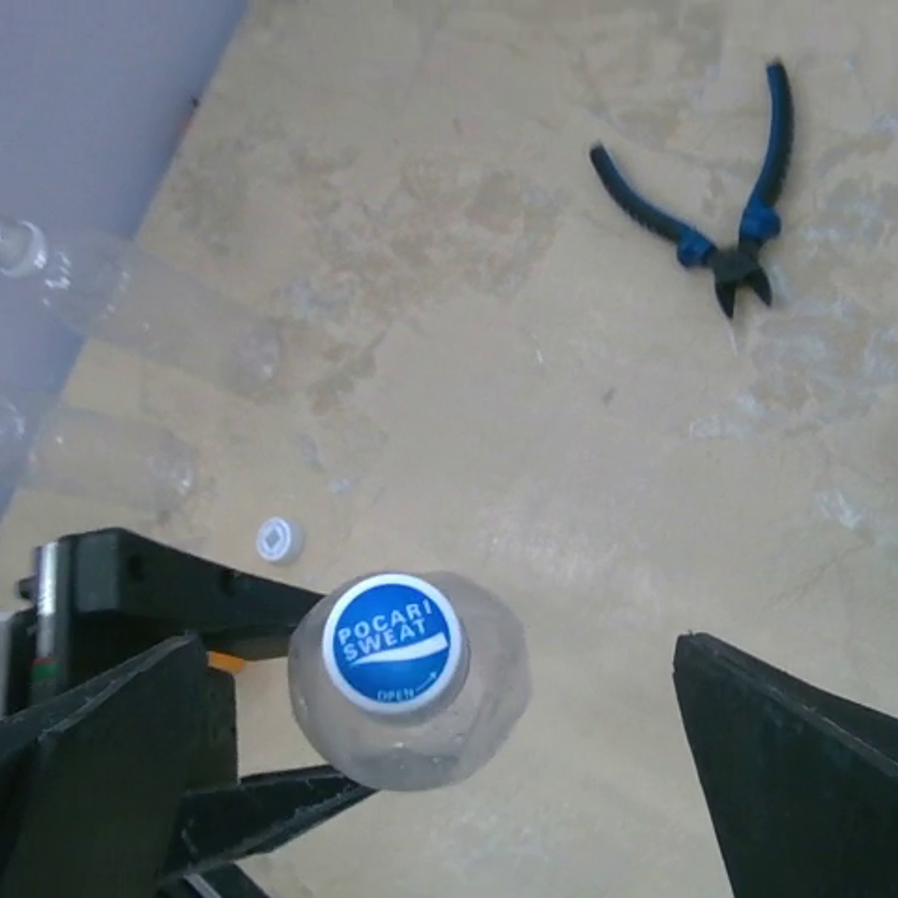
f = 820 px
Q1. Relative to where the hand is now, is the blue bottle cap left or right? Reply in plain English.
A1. Left, I think.

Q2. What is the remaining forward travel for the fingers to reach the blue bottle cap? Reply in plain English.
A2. Approx. 0.6 inches.

